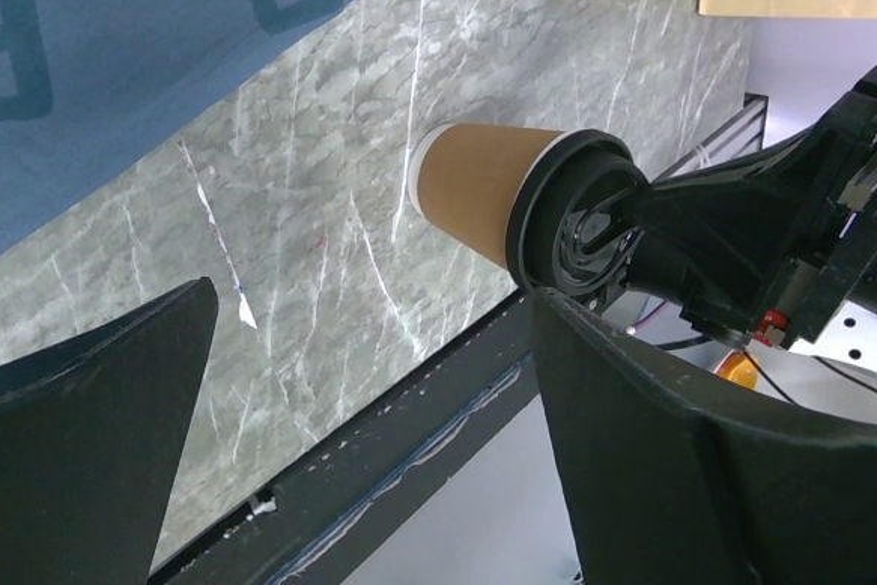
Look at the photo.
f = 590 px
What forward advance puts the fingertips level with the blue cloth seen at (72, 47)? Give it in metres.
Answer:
0.10 meters
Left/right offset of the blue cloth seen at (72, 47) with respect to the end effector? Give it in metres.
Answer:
0.11 meters to the left
